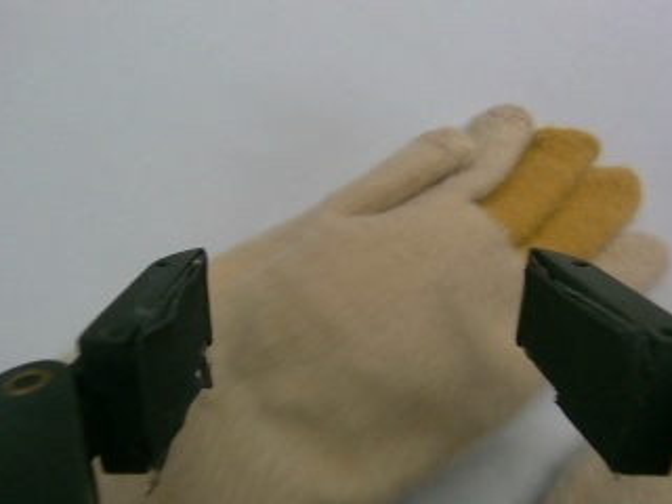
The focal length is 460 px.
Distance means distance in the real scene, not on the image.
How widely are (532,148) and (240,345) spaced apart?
11.9 cm

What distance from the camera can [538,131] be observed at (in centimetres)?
16.0

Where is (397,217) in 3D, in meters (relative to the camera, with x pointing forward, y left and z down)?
(0.123, -0.017, -0.009)

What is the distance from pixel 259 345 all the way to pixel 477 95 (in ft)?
0.48

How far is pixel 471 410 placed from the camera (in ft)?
0.37

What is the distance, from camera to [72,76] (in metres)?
0.19

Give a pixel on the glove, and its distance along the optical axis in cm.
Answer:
(355,347), 9.2 cm

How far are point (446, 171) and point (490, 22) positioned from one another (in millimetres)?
114

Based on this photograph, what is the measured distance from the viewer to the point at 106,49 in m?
0.20

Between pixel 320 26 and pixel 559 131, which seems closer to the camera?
pixel 559 131

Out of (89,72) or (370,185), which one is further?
(89,72)

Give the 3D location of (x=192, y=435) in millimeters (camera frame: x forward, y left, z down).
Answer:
(89, 28, 36)

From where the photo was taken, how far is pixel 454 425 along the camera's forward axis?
113 millimetres

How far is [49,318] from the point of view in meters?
0.14

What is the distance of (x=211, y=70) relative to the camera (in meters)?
0.19

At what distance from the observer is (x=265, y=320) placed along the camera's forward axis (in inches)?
3.76

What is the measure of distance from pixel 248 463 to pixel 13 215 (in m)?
0.13

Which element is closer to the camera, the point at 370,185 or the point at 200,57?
the point at 370,185
